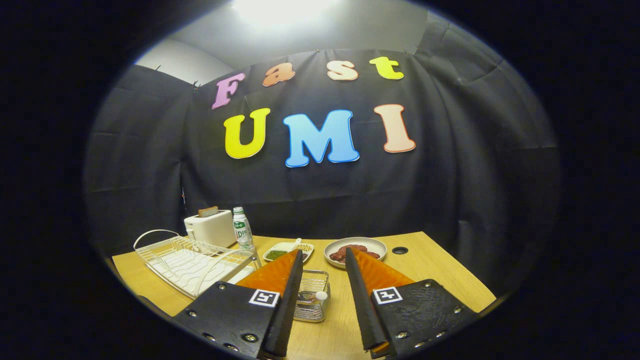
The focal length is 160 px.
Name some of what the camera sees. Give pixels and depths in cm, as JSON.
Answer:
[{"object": "table", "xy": [440, 275], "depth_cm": 27.4}]

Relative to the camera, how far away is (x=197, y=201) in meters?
0.819

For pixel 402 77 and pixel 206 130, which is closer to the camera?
pixel 402 77

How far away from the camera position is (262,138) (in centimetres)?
78.1

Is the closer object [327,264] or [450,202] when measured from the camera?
[327,264]

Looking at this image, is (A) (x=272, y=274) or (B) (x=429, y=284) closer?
(B) (x=429, y=284)

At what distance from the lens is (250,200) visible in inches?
31.35

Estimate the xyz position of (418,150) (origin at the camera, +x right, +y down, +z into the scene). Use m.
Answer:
(0.463, -0.205, 0.700)

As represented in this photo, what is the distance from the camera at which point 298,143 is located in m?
0.767

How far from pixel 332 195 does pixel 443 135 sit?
0.684 meters

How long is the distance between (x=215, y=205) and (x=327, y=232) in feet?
2.227

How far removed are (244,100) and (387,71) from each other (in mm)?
906

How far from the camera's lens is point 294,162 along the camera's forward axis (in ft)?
2.530

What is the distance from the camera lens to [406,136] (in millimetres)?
709

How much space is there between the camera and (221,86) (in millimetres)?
796

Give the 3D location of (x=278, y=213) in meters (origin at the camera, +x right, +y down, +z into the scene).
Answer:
(-0.231, 0.153, 0.785)

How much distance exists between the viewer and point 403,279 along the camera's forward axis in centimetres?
8.0

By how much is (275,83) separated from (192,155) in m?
0.758
